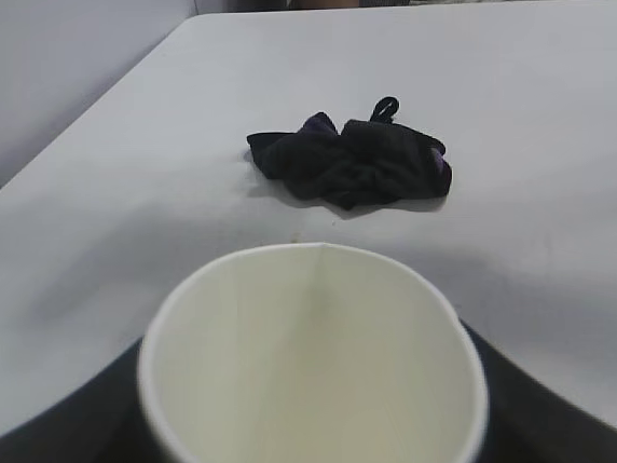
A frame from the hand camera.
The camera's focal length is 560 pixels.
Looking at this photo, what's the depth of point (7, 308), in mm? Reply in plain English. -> Point (7, 308) sits 303 mm from the camera.
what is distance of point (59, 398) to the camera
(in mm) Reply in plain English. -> Relative to the camera, point (59, 398) sits at a depth of 253 mm.
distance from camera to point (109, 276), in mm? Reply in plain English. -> Looking through the camera, point (109, 276) is about 315 mm away.
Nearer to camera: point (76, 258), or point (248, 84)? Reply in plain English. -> When point (76, 258) and point (248, 84) are compared by distance to the camera, the closer is point (76, 258).
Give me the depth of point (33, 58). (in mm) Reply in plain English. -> Judging by eye, point (33, 58) is 434 mm from the camera.
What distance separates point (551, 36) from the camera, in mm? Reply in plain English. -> The photo places point (551, 36) at a depth of 507 mm.
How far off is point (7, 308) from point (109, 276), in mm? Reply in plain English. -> Taking depth into account, point (109, 276) and point (7, 308) are 54 mm apart.
